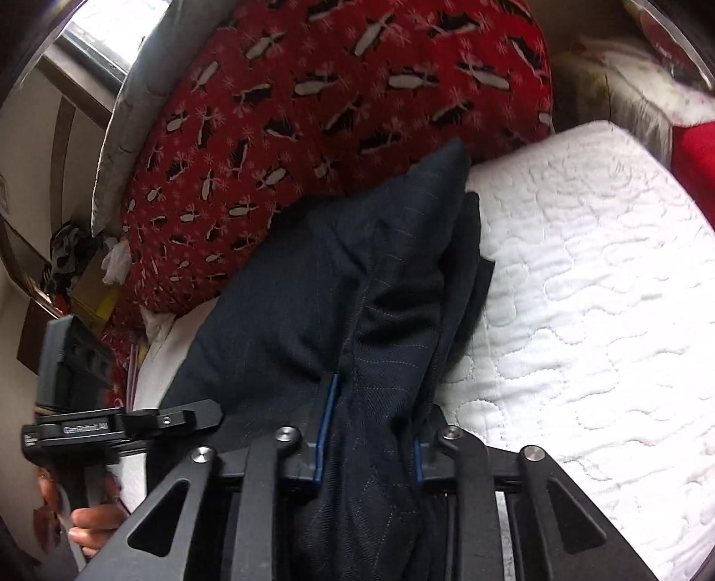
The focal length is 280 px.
depth at the surface at (531,384) - 104 mm
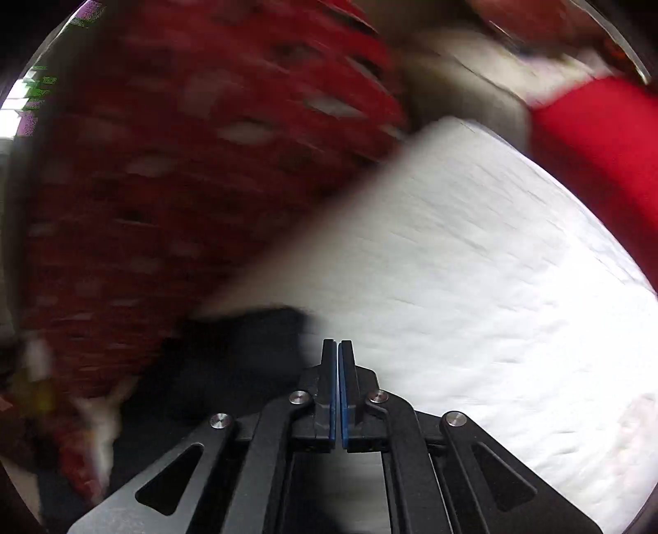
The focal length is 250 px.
depth at the surface at (123,355) - 341 mm
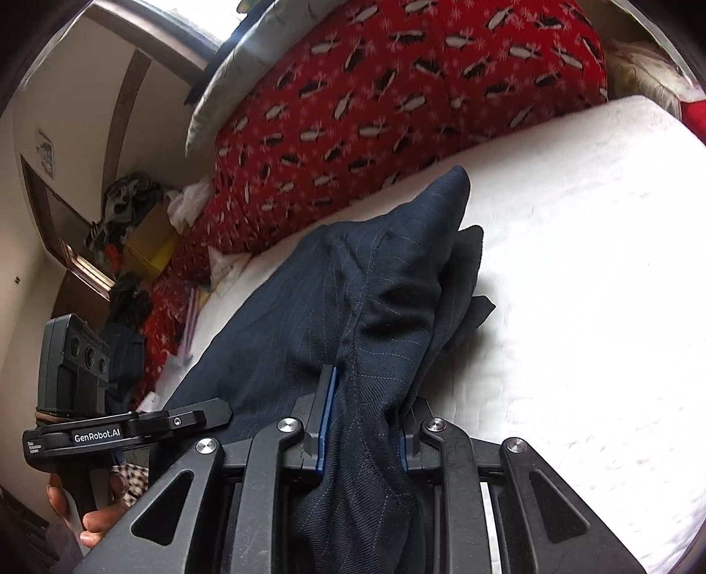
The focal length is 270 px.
depth at the surface at (565,383) - 116 mm
